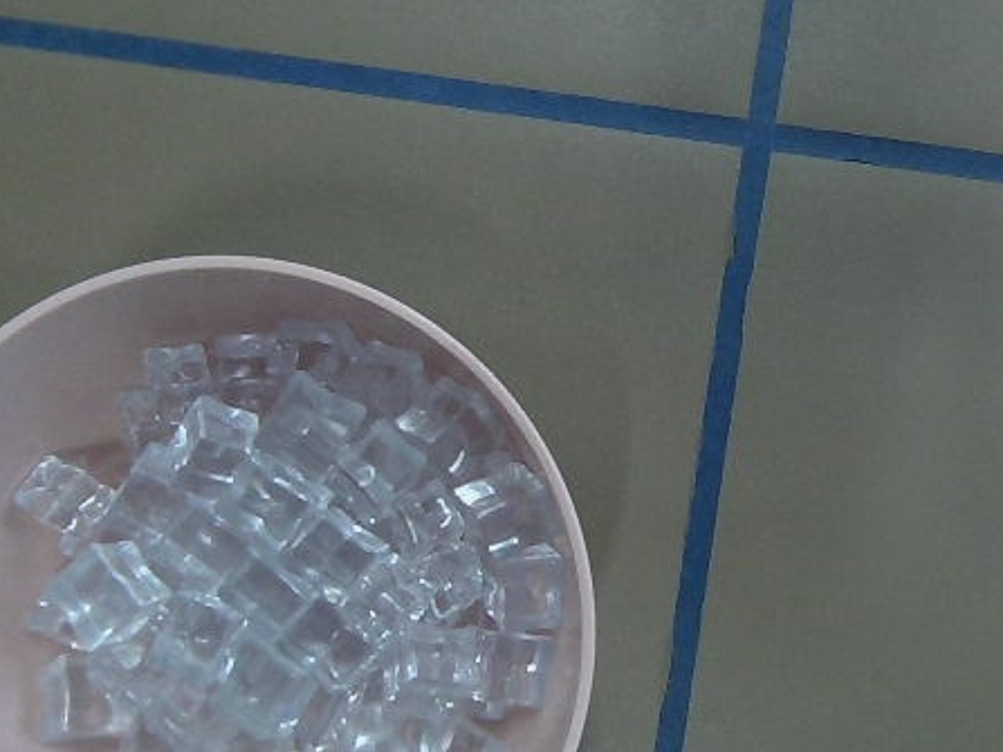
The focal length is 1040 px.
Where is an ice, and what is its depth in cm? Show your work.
Pixel: (75, 710)
Edges: (85, 656), (85, 739)
Apparent size = 739 - 656 = 83 px
Physical size ≈ 2.6 cm
Distance = focal length · physical size / apparent size = 1040 · 2.6 / 83 = 32.6 cm
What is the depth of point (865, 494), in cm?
37.3
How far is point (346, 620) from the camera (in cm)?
32.0
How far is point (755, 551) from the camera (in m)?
0.373
